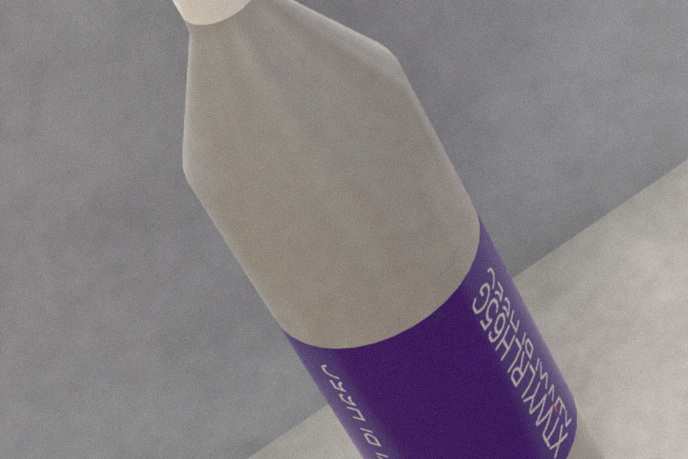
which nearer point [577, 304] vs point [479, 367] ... point [479, 367]
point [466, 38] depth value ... 99.8 cm
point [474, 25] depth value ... 99.6 cm
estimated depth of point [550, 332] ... 104.8 cm
